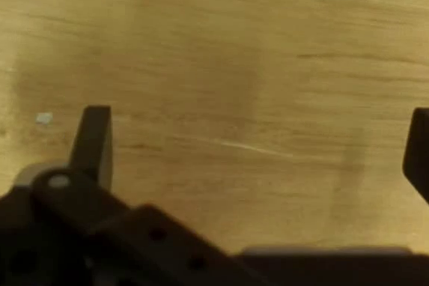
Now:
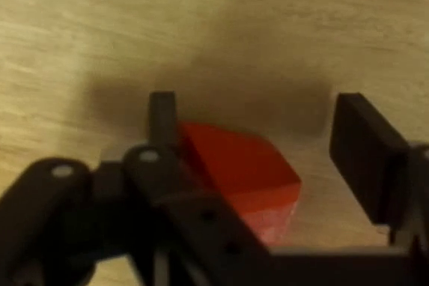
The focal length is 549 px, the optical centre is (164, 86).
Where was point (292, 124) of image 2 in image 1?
hidden
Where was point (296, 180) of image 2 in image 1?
out of view
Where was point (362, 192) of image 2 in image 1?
on the gripper
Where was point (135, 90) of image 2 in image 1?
hidden
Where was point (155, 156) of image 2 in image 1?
on the gripper
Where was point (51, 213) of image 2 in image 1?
on the gripper
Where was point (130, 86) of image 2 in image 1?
hidden
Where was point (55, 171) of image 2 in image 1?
on the gripper
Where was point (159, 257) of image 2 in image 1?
on the gripper
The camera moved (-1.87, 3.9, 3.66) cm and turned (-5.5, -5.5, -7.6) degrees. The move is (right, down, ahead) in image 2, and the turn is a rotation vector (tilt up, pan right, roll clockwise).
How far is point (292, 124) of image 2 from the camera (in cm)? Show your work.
Match in image 1: hidden, so can't triangulate
Depth by eye ~ 17.5 cm
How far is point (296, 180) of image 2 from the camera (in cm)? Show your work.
Match in image 1: out of view, so can't triangulate
Depth by eye ~ 16.4 cm
